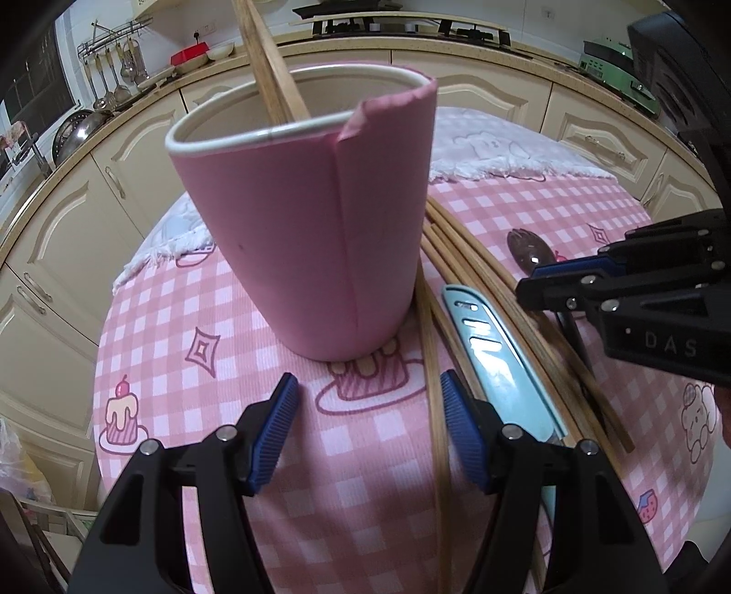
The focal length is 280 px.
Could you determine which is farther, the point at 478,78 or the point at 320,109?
the point at 478,78

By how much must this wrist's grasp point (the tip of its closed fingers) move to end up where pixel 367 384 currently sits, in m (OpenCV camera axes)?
(0.000, 0.002, -0.004)

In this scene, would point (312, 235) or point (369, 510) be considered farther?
point (369, 510)

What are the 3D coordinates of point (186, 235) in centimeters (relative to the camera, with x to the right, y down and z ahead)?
(-14.5, -5.6, 18.5)

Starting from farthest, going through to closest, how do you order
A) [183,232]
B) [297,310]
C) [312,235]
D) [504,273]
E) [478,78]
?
[478,78] > [183,232] > [504,273] > [297,310] > [312,235]

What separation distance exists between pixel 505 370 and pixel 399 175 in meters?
0.101

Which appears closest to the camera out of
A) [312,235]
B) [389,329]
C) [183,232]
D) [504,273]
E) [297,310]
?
[312,235]

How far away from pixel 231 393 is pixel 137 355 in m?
0.083

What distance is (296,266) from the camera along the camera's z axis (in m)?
0.073

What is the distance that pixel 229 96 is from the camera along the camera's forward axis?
7.4 cm

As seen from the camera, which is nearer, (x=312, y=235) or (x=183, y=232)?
(x=312, y=235)

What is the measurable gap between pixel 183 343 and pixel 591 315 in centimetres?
20.7

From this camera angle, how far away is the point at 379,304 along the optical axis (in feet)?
0.332

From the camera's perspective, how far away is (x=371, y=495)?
99 mm

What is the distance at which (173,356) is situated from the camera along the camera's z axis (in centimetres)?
13.5

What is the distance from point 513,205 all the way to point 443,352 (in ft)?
0.460

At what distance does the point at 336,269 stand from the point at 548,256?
0.506 ft

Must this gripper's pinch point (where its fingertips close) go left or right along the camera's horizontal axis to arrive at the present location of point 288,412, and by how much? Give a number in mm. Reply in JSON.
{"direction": "left", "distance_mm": 32}

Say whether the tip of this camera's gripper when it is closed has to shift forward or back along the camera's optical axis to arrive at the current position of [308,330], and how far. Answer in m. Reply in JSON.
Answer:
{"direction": "back", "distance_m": 0.026}

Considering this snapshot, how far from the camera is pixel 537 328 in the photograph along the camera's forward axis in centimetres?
13.0

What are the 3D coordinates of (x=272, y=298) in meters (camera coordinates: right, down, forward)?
(-0.032, -0.003, 0.089)

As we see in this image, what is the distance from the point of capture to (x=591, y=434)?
94 millimetres

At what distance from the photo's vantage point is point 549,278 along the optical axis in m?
0.115

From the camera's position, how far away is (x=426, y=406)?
4.69 inches

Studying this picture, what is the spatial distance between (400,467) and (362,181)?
108mm

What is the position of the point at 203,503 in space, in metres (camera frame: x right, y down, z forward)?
(-0.039, 0.047, 0.045)

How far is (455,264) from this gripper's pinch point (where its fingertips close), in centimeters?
8.0
